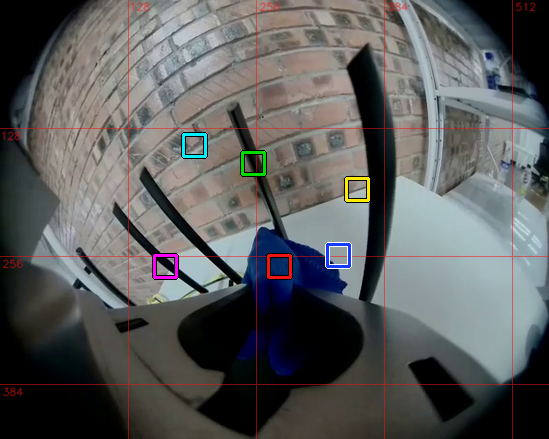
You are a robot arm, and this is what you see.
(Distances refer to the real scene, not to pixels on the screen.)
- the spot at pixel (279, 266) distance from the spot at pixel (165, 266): 180 millimetres
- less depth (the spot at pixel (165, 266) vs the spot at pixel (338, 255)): the spot at pixel (165, 266)
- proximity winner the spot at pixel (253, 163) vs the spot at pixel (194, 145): the spot at pixel (253, 163)
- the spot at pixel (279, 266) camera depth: 96 millimetres
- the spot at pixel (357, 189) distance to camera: 335 millimetres
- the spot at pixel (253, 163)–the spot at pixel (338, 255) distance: 204 millimetres
